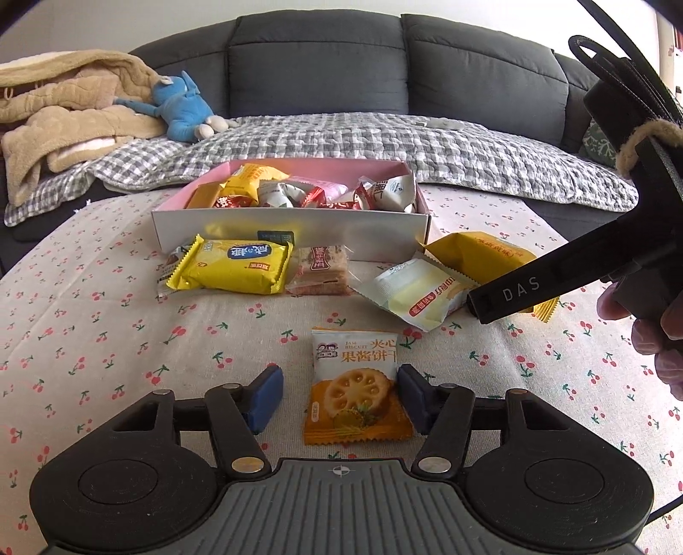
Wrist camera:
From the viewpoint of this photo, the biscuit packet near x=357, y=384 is 5.5 inches away.
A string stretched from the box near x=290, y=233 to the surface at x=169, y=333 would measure 4.9 inches.
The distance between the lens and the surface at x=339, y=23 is 29.7 inches.
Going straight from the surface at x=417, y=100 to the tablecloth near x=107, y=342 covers 39.6 inches.
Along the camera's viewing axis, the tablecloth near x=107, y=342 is 7.4 inches out.
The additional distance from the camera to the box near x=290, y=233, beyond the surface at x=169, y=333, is 2.5 inches.
